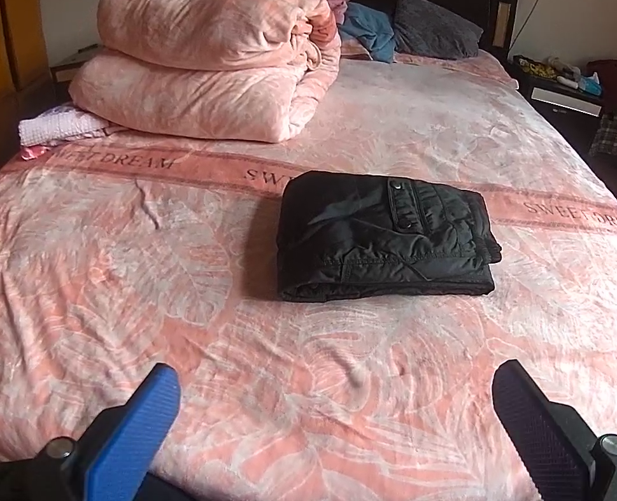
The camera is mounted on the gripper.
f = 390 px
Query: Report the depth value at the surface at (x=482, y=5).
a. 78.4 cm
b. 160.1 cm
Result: b.
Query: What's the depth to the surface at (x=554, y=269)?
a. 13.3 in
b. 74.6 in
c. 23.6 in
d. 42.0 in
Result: c.
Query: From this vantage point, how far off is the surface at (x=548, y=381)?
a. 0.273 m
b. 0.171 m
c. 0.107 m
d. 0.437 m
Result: d.
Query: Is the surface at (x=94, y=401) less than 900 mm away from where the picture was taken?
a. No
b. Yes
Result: b.
